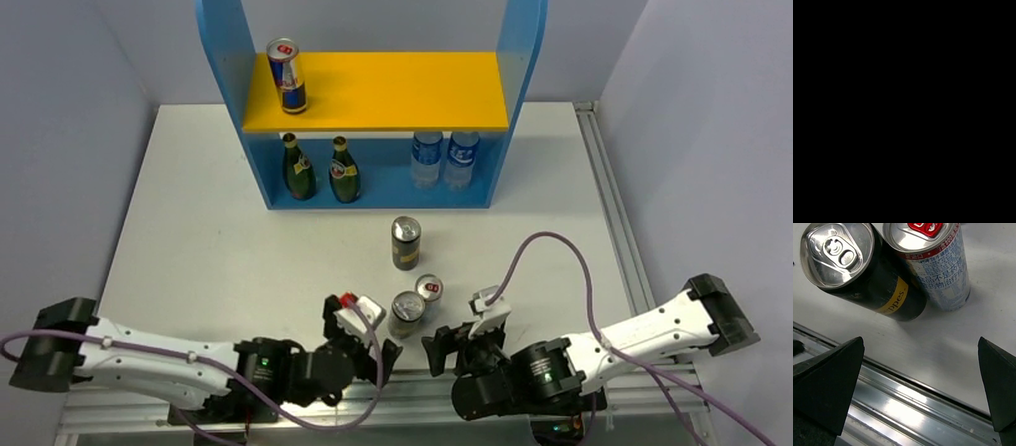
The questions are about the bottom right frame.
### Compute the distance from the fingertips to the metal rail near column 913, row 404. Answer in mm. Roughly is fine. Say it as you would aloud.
One hundred eighteen millimetres

